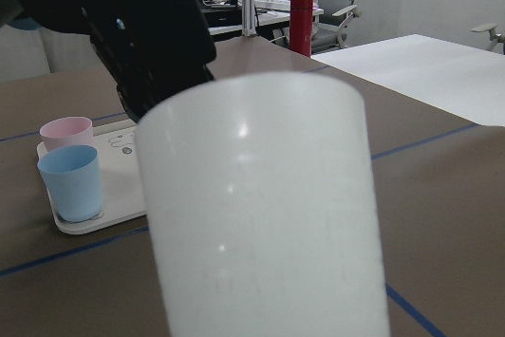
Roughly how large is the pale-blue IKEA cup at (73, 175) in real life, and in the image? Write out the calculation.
Physical size: about 10.7 cm
Edge pixels: (62, 147), (91, 218)
Apparent size = sqrt((91 - 62)^2 + (218 - 147)^2) = 77 px
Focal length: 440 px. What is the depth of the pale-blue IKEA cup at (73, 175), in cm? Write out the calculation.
Distance from the camera = focal length * physical size / apparent size = 440 * 10.7 / 77 = 61.1 cm
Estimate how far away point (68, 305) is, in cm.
46.2
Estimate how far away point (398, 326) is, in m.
0.405
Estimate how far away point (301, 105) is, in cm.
12.7
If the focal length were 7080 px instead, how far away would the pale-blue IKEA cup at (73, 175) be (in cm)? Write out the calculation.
Distance from the camera = focal length * physical size / apparent size = 7080 * 10.7 / 77 = 983.8 cm
